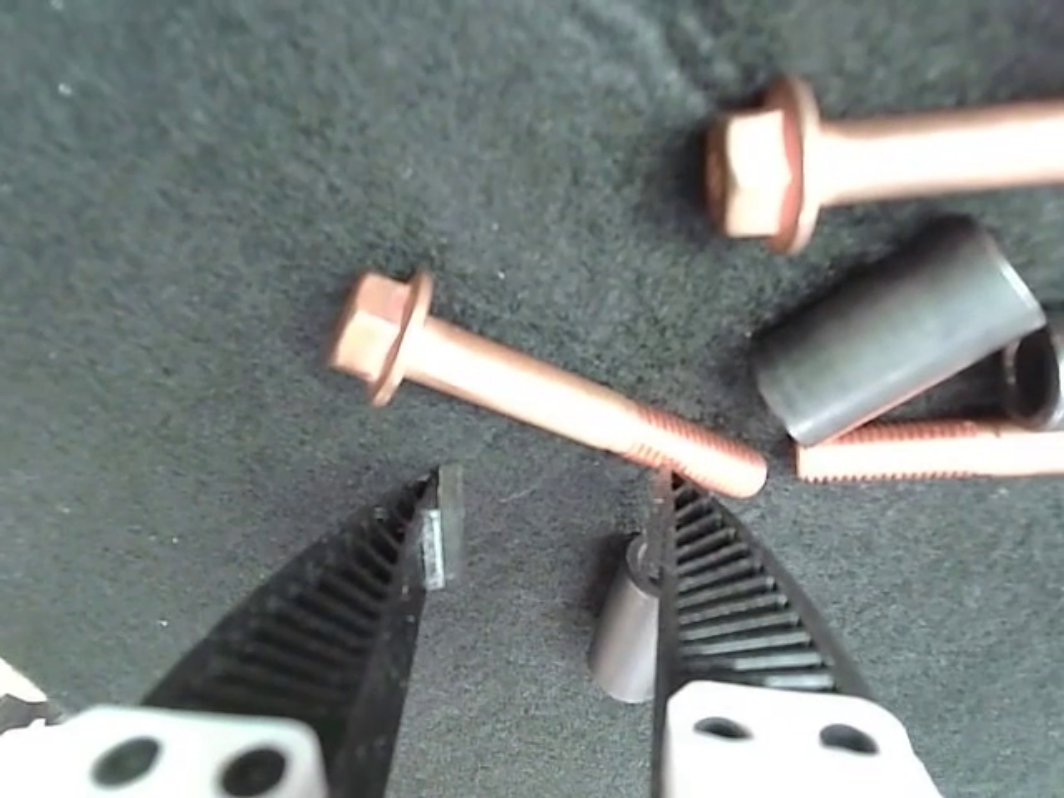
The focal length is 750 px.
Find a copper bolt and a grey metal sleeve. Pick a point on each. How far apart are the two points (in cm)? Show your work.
Copper bolt: at (389, 339), depth ≈ 10.2 cm
Grey metal sleeve: at (943, 303), depth ≈ 9.0 cm
Difference in the image plane ≈ 6.8 cm
Depth difference = 10.2 - 9.0 = 1.2 cm
Straight-line distance = sqrt(difference in the image plane^2 + depth difference^2) = sqrt(6.8^2 + 1.2^2) = 6.9 cm
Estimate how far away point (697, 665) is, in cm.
8.6
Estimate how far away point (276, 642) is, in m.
0.088
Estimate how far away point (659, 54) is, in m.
0.088
